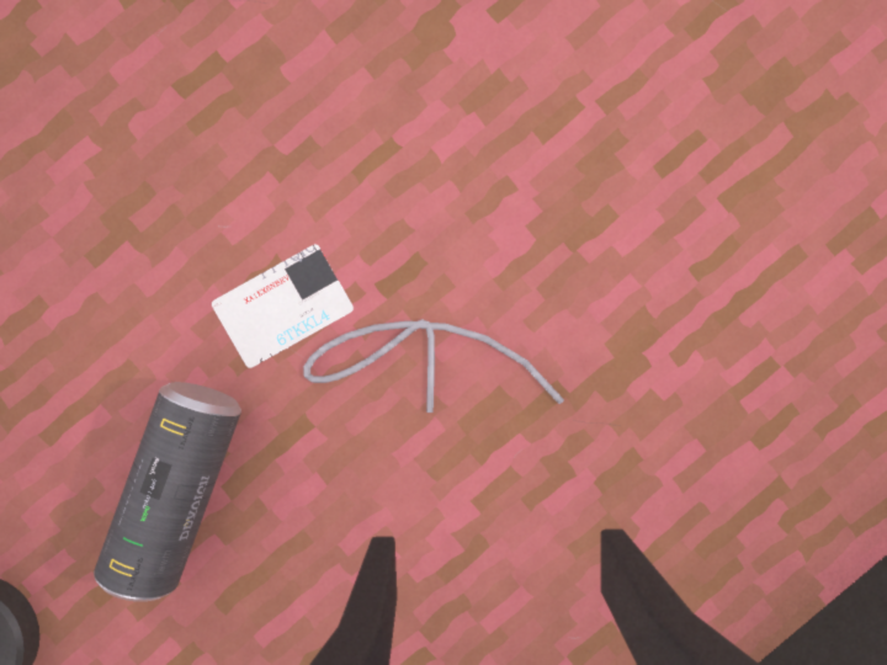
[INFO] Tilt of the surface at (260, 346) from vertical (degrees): 90
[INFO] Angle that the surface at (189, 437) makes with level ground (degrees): 18
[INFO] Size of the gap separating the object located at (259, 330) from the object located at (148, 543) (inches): 0.9
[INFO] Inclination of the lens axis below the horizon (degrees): 88
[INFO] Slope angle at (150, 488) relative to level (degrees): 6
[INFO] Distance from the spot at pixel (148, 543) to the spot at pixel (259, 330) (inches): 6.0
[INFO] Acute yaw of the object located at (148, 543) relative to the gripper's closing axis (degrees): 68
